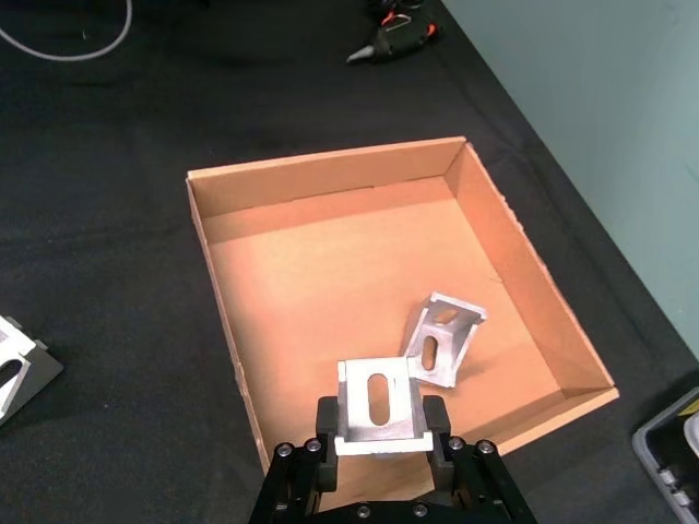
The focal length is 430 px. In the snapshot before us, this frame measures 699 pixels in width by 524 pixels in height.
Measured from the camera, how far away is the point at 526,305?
0.298 metres

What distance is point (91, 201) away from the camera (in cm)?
26.3

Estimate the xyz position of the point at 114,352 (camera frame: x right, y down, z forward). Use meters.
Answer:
(-0.125, 0.048, 0.227)

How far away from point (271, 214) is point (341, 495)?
0.176 metres

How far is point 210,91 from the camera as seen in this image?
33.0cm

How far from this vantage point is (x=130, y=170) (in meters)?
0.280

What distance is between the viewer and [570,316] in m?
0.270

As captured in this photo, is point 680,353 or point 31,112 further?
point 680,353

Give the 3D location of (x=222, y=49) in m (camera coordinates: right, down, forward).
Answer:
(-0.105, -0.177, 0.354)

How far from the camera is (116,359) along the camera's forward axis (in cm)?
22.5

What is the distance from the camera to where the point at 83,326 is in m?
0.229

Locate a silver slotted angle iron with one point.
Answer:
(376, 407)

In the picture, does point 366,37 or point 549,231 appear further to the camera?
point 366,37

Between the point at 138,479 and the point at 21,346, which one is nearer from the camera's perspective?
the point at 21,346

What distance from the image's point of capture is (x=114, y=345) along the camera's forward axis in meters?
0.229

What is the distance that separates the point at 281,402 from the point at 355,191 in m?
0.160

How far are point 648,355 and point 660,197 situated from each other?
13.54 inches

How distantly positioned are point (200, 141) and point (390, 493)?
25.5 cm
